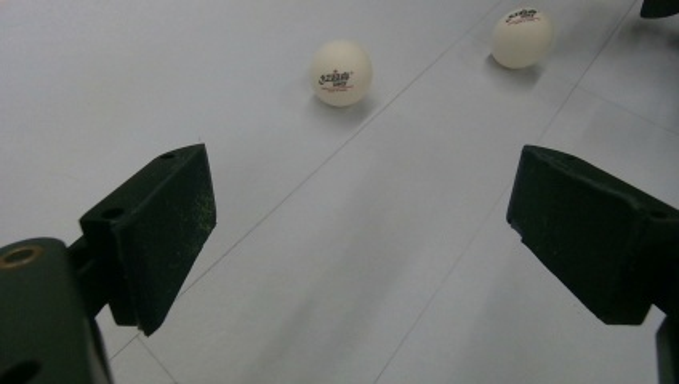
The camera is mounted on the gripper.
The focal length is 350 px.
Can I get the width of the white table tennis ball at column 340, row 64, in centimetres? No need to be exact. 4
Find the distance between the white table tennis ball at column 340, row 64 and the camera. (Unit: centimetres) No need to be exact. 20
